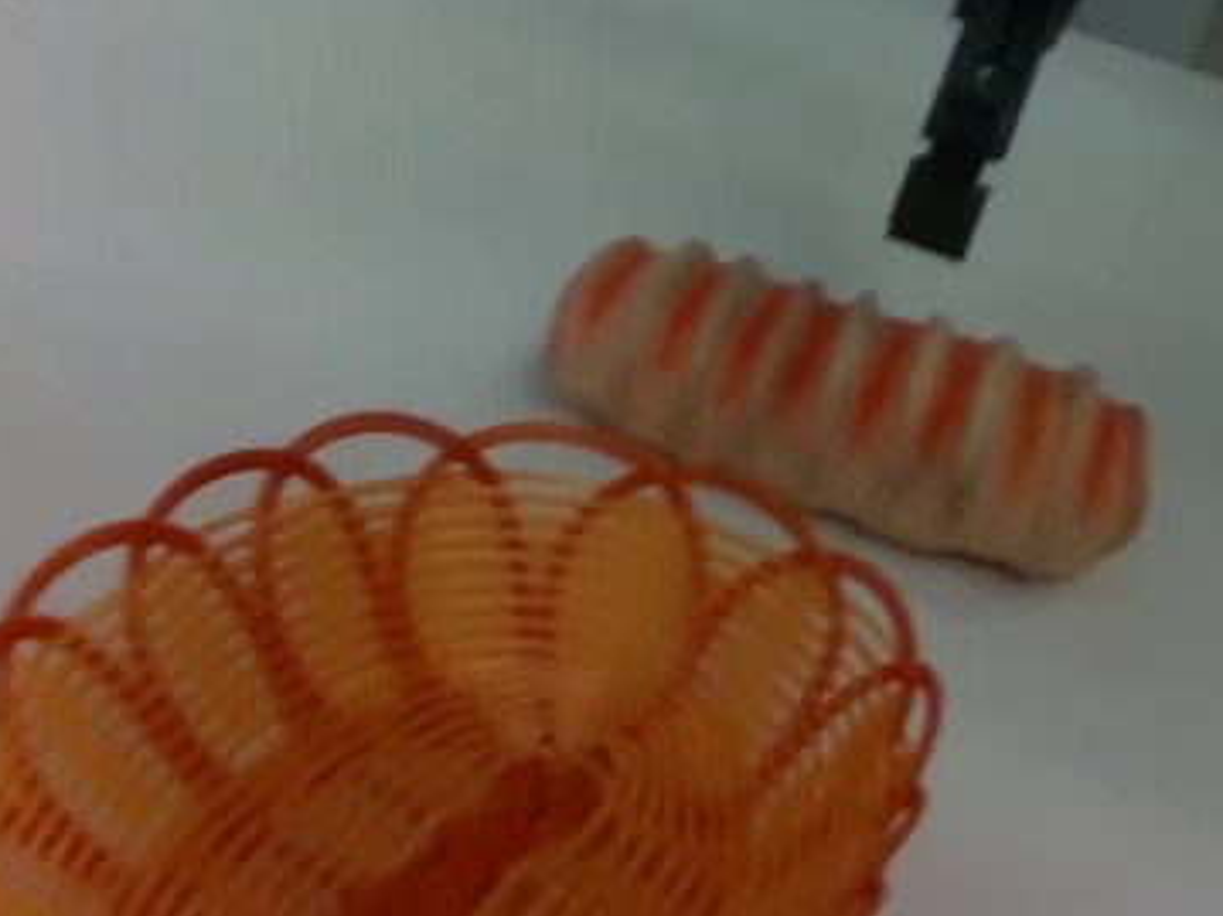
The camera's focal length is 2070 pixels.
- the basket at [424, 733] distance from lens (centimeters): 34
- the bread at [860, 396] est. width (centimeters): 5
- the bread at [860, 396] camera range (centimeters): 45
